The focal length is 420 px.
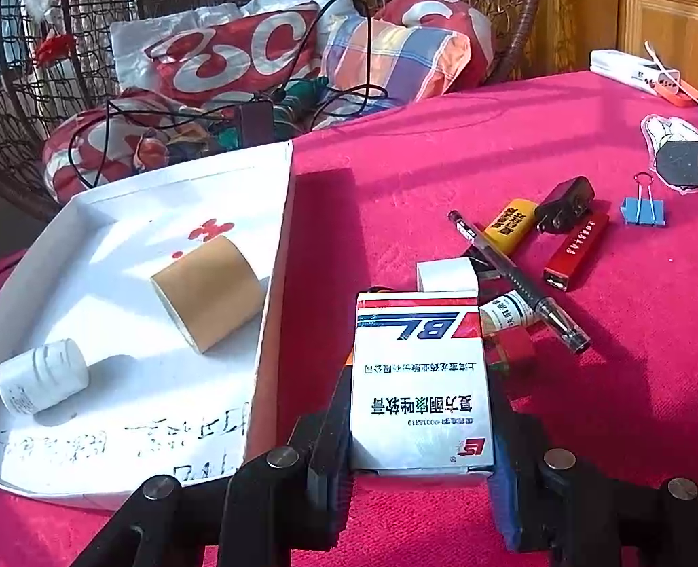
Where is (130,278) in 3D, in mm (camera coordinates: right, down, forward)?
(-176, -4, 302)

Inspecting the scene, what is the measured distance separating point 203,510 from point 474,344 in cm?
7.3

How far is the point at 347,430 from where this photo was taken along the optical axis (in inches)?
3.55

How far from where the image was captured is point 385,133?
17.11 inches

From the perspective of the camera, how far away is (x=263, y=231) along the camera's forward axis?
31.7cm

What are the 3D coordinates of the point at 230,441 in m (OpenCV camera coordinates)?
(-0.058, 0.074, 0.183)

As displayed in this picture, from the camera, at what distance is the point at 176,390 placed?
21.1cm

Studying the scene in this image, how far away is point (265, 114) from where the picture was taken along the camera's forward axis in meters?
0.467

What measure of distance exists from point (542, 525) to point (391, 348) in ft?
0.178

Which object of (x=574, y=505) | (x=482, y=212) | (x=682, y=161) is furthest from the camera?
(x=482, y=212)

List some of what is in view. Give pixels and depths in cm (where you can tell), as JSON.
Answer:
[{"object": "small white pill bottle", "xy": [41, 376]}, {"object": "white cardboard medicine box", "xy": [421, 380], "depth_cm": 9.5}, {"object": "black pen", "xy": [519, 278], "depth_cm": 19.4}, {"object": "brown tape roll", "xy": [205, 290], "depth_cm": 20.6}, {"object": "shallow white cardboard tray", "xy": [270, 305], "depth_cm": 19.9}]

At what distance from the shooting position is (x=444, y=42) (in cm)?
48.0

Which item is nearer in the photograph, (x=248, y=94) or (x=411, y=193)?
(x=411, y=193)

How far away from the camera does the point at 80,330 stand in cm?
26.3

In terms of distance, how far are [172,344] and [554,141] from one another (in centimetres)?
38.0

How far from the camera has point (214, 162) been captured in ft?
1.194

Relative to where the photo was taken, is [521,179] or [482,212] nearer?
[482,212]

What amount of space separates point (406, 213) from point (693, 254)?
0.698ft
